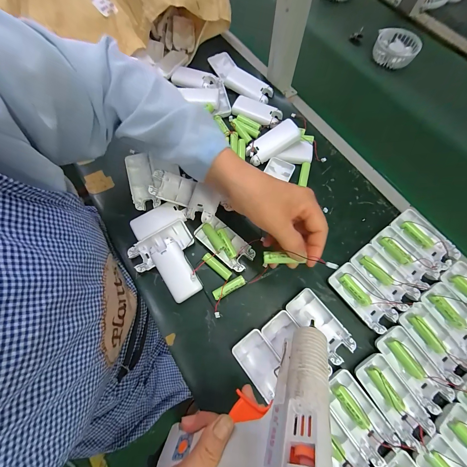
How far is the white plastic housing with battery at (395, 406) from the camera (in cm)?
27.3
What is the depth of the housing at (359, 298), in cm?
31.3
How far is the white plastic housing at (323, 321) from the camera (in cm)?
30.4
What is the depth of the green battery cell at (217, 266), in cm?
33.4
